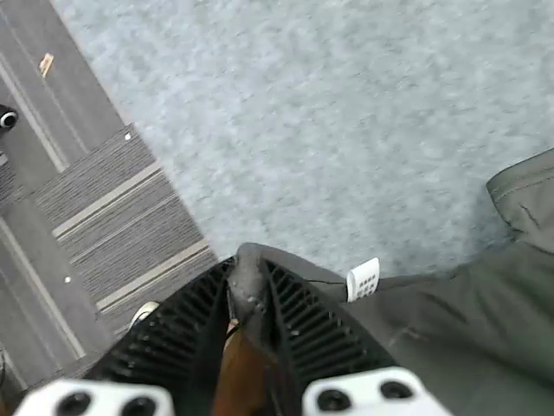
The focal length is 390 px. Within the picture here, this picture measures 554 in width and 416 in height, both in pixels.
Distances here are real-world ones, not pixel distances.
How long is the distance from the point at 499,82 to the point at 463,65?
2.3 cm

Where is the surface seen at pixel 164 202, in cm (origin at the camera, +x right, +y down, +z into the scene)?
(-24.2, -0.4, 92.6)

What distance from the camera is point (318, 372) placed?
0.08 meters

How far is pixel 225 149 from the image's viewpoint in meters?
0.28

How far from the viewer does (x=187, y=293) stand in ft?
0.35

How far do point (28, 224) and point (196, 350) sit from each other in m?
1.11

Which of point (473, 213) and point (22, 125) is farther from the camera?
point (22, 125)

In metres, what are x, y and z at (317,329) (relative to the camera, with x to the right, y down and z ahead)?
(0.012, 0.030, 0.093)

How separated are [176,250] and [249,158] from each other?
0.71 m

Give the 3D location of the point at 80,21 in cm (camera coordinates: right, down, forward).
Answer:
(-13.9, -13.6, 29.3)

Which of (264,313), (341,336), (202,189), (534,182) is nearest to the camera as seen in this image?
(341,336)

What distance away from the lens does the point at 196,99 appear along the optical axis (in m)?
0.28

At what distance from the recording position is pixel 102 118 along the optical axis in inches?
36.77

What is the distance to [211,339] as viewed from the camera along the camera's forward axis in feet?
0.32

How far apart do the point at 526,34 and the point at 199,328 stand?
25.5 centimetres

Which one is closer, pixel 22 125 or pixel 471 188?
pixel 471 188

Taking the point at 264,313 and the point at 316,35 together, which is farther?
the point at 316,35

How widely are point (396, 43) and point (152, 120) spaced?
0.577 feet

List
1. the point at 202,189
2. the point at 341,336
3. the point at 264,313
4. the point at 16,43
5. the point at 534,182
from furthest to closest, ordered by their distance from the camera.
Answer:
the point at 16,43
the point at 202,189
the point at 534,182
the point at 264,313
the point at 341,336

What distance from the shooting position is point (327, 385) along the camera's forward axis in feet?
0.24

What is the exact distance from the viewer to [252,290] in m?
0.12

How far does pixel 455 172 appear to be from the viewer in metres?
0.25

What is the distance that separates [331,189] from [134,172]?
29.80 inches
